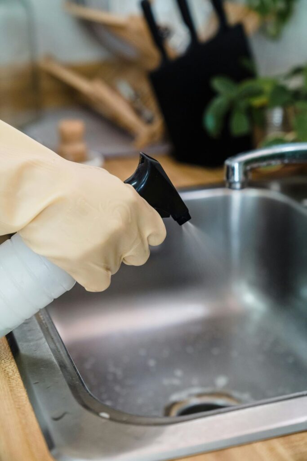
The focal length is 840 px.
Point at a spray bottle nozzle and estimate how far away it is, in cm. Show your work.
Position in the image: (157, 190)
Edge pixels: (138, 163), (184, 222)
Size in pixels = √((184 - 138)² + (222 - 163)²) = 75 px
Actual size ≈ 7.5 cm
Distance = focal length · actual size / size in pixels = 840 · 7.5 / 75 = 84.0 cm
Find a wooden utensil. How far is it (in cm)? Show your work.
Position in the image: (105, 102)
Edge pixels: (44, 58), (156, 139)
Size in pixels = √((156 - 44)² + (139 - 58)²) = 138 px
Actual size ≈ 25.9 cm
Distance = focal length · actual size / size in pixels = 840 · 25.9 / 138 = 157.7 cm
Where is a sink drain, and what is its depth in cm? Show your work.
Position in the image: (200, 404)
Edge pixels: (165, 411), (237, 399)
Size in pixels = √((237 - 165)² + (411 - 399)²) = 73 px
Actual size ≈ 9.9 cm
Distance = focal length · actual size / size in pixels = 840 · 9.9 / 73 = 113.9 cm
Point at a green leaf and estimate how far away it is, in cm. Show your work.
Position in the image: (215, 115)
Edge pixels: (210, 134), (221, 96)
Size in pixels = √((221 - 210)² + (134 - 96)²) = 40 px
Actual size ≈ 6.5 cm
Distance = focal length · actual size / size in pixels = 840 · 6.5 / 40 = 136.5 cm
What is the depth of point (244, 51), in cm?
147.5
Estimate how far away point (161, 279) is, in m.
1.268
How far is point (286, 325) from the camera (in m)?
1.225
